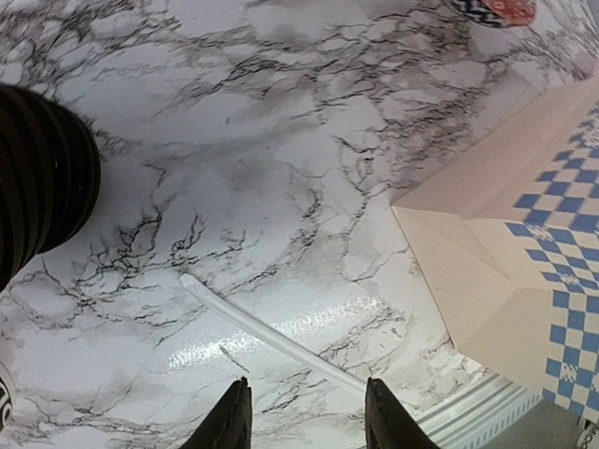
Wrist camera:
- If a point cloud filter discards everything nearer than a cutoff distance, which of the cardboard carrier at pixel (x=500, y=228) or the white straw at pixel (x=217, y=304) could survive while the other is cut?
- the white straw
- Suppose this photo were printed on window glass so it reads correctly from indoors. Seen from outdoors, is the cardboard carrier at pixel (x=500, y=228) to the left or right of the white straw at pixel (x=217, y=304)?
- left
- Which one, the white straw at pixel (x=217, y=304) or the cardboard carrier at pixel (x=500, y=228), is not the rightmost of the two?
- the white straw
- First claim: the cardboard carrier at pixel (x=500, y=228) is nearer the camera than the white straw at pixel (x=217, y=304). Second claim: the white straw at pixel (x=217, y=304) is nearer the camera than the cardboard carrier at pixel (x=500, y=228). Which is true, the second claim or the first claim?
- the first claim
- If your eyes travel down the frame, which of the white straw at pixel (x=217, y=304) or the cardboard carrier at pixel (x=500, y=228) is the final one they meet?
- the white straw
